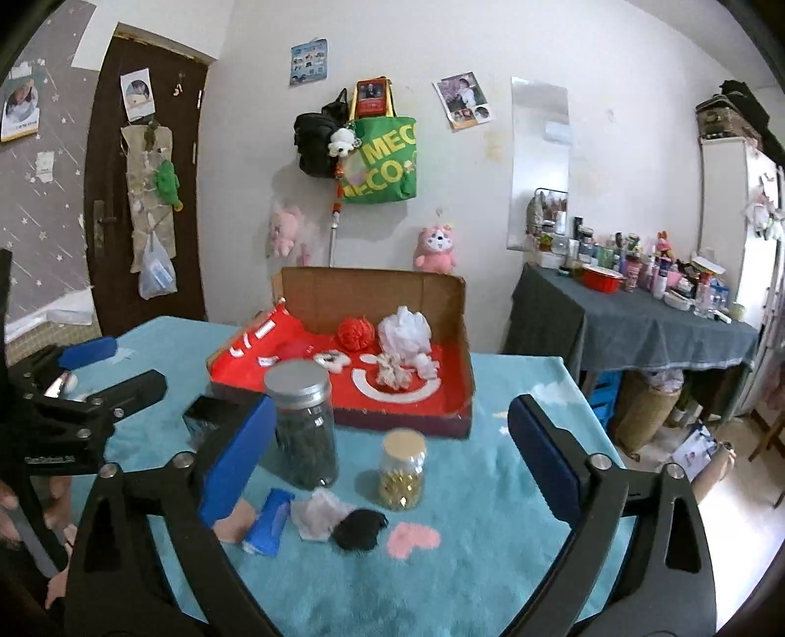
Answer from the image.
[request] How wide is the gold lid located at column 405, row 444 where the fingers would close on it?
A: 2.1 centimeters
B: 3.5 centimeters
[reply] B
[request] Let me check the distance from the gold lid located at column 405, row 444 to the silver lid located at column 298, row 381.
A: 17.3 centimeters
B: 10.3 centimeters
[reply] B
